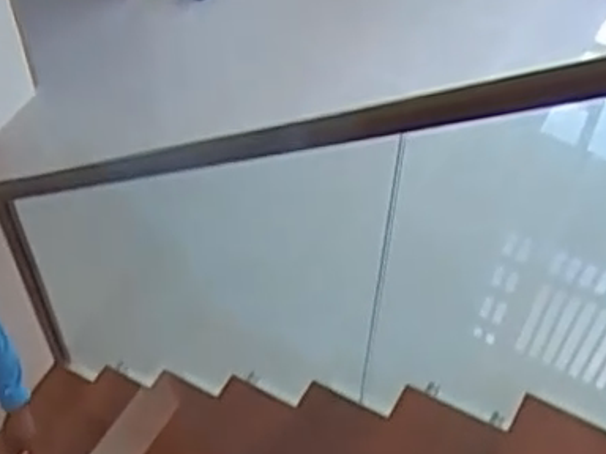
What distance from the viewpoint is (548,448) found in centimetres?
207.0

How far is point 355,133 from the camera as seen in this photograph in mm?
1827

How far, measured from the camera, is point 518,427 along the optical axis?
219.8cm

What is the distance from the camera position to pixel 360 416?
251.5 cm

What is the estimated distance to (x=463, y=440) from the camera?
7.490 feet

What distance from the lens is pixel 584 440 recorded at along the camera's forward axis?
1.994 m

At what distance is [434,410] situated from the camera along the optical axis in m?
2.361

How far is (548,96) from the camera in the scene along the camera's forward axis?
1.522 meters
